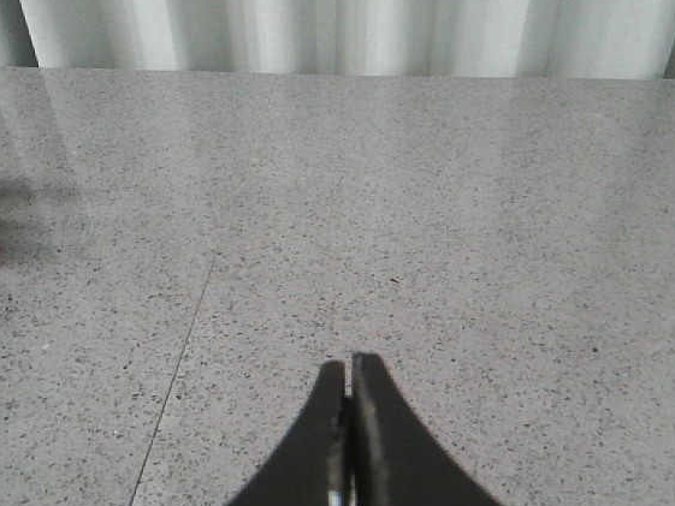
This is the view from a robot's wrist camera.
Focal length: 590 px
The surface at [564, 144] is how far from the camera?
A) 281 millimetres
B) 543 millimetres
B
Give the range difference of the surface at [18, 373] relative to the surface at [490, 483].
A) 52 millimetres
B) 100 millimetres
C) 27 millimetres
A
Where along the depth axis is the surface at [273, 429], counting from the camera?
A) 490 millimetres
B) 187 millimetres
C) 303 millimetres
C
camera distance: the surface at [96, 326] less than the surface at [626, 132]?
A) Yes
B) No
A
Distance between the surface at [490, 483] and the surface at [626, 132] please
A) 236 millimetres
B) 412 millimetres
B
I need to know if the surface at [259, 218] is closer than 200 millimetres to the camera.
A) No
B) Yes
A
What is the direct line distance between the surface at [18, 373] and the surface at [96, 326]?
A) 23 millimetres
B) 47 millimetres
B
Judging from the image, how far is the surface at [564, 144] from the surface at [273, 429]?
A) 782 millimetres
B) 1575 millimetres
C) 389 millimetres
C
